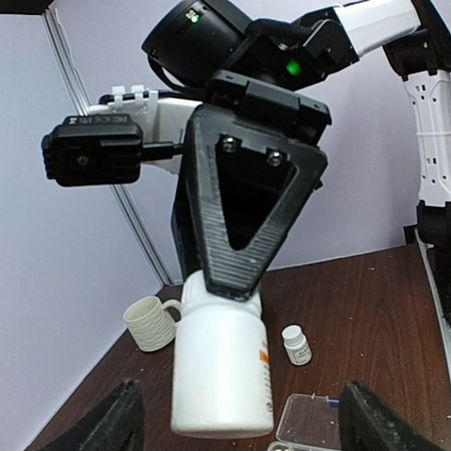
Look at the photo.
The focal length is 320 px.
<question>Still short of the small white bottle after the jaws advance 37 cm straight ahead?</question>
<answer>No.</answer>
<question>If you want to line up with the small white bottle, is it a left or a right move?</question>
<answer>right</answer>
